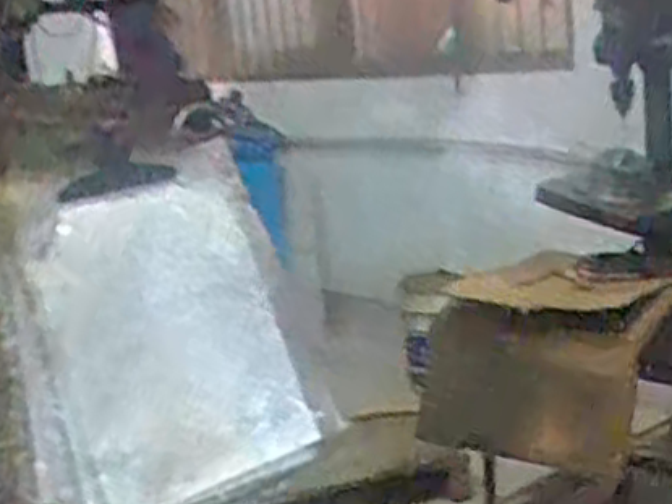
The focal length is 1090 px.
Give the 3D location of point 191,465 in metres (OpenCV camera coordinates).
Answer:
(-0.126, 0.188, 0.961)

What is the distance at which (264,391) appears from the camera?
100.5cm

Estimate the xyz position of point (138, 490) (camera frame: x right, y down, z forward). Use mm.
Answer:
(-167, 203, 936)

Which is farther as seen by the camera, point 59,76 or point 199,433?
point 59,76

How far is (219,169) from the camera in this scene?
3.474ft

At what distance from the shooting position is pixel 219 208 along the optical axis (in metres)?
1.026

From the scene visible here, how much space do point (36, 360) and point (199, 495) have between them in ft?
0.600

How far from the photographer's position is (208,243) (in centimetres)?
101.1

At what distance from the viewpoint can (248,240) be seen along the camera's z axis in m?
1.055

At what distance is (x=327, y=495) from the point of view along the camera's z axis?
39.61 inches

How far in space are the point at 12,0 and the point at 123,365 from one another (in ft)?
1.199

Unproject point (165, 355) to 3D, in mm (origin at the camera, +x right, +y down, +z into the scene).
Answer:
(-147, 91, 963)

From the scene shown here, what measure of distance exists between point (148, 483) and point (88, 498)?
5.2 centimetres

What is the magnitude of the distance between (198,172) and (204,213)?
0.143 ft

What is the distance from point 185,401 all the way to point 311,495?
0.143 m

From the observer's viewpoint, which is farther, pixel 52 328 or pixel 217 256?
pixel 217 256

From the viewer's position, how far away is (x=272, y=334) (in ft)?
3.355

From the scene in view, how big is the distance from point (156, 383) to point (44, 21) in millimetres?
356

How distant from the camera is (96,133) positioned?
3.427 ft

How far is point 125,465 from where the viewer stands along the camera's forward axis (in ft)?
3.072
